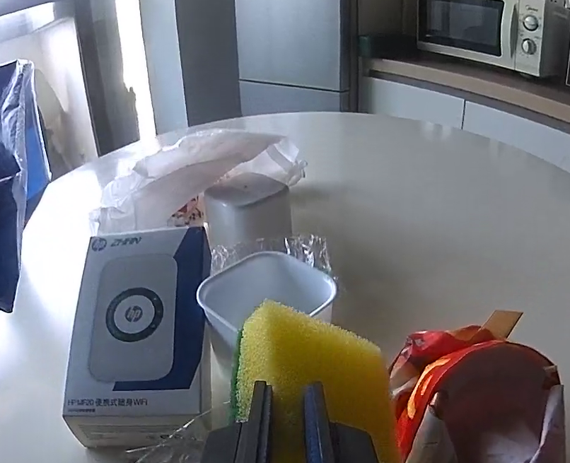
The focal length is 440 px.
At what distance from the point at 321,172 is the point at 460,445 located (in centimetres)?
39.3

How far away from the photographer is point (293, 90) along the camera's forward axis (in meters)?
1.474

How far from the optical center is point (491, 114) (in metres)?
1.063

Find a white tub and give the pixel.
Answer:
(267, 295)

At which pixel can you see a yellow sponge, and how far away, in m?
[315,358], 0.135 m

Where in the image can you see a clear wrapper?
(154, 456)

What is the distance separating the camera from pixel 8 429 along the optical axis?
202 millimetres

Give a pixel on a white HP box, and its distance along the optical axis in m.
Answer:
(135, 330), 0.212 m

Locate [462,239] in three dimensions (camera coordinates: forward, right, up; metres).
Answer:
(0.367, 0.158, -0.004)

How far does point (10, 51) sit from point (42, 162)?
83.37 inches

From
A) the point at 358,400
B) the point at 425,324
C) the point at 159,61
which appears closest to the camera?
the point at 358,400

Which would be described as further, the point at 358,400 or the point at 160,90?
the point at 160,90

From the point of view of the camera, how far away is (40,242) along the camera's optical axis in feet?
1.311

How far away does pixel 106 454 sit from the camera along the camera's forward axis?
19.4 centimetres

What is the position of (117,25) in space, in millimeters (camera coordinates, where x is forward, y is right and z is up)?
(1819, -787, 1014)

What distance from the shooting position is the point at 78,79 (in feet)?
6.259

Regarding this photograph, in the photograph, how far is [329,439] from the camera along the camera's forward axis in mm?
88

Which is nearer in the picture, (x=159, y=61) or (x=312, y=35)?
(x=312, y=35)

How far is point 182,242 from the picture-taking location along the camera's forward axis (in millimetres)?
249

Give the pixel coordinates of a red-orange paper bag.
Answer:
[486, 415]

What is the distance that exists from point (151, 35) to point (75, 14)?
0.392 m

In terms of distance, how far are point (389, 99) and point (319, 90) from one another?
0.777 feet
